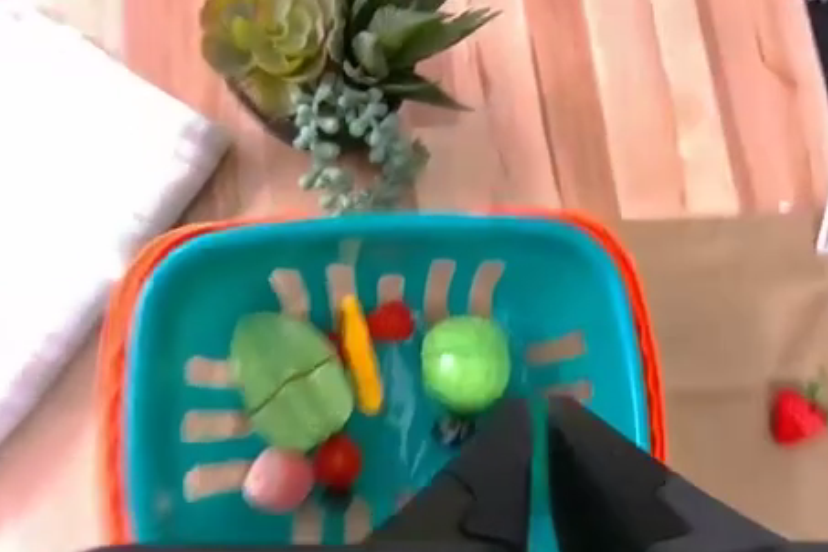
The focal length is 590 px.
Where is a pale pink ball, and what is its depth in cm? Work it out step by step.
Position in the image: (280, 476)
Edges: (265, 510), (294, 451)
Apparent size = √((294 - 265)² + (510 - 451)²) = 66 px
Real size ≈ 3.3 cm
Depth = focal length × real size / apparent size = 590 × 3.3 / 66 = 29.5 cm
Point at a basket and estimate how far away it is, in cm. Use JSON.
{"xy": [443, 262], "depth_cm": 30.1}
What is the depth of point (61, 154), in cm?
30.7
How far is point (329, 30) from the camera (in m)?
0.287
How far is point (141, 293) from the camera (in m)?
0.240
